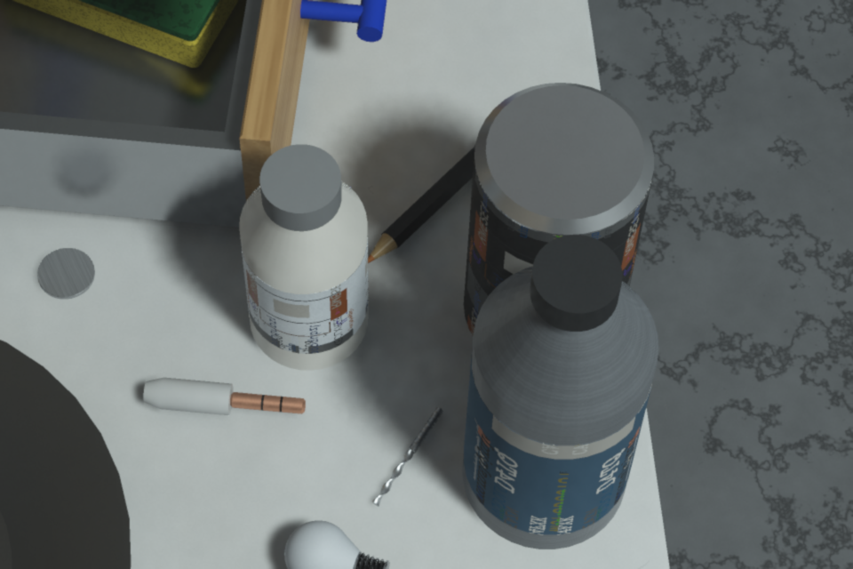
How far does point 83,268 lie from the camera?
2.905 feet

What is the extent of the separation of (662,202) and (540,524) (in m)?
0.913

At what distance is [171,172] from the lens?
857 millimetres

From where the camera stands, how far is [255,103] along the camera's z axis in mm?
833

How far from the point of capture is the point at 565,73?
941 millimetres

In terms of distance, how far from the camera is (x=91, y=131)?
2.758ft

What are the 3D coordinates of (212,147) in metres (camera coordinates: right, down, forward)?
(-0.084, -0.054, 0.838)

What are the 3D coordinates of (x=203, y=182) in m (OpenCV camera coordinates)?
(-0.090, -0.041, 0.862)

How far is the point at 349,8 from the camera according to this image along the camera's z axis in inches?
35.24

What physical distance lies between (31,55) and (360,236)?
0.206 metres

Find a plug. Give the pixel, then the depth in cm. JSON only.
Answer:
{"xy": [213, 397], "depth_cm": 84.6}

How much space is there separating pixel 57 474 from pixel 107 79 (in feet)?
0.614

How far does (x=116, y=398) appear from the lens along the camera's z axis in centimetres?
85.9

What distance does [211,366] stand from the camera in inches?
34.13

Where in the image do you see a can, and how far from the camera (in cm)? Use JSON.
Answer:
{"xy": [554, 182], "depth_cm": 76.9}

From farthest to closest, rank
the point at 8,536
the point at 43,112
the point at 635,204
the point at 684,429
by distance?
the point at 684,429
the point at 43,112
the point at 8,536
the point at 635,204

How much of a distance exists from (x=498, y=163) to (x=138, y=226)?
0.639 ft

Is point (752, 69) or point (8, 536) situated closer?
point (8, 536)

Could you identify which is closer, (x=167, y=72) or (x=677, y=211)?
(x=167, y=72)
